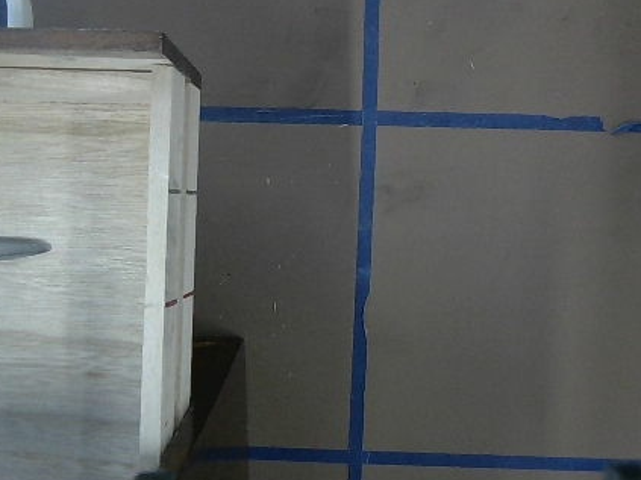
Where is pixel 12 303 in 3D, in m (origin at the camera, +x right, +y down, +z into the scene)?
(-0.159, 0.033, 0.366)

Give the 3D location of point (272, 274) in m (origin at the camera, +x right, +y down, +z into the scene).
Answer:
(-0.033, 0.024, 0.482)

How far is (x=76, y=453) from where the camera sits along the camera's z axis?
368 millimetres

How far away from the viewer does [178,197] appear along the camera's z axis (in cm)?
33.1

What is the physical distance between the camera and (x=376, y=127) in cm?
46.3

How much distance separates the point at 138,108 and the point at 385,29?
182 millimetres

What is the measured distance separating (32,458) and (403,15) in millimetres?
338

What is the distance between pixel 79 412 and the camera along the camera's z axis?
36.7cm

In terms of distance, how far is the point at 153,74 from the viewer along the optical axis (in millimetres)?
314

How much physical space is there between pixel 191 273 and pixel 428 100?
0.650 feet

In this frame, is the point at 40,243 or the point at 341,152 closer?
the point at 40,243

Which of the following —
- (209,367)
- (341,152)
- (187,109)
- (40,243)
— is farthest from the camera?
(341,152)

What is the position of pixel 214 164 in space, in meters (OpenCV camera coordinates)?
(-0.071, -0.051, 0.470)

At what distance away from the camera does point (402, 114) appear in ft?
1.511

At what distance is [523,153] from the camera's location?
1.515 ft

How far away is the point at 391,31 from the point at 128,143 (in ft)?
0.627

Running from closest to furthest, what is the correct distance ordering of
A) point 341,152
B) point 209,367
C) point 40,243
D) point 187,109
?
point 187,109
point 40,243
point 209,367
point 341,152

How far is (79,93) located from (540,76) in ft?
0.934

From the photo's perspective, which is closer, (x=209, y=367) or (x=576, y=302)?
(x=209, y=367)

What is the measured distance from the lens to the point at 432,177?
467 mm

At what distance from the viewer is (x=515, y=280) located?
0.476 metres

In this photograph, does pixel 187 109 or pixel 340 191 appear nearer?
pixel 187 109

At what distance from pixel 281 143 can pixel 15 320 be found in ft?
0.643
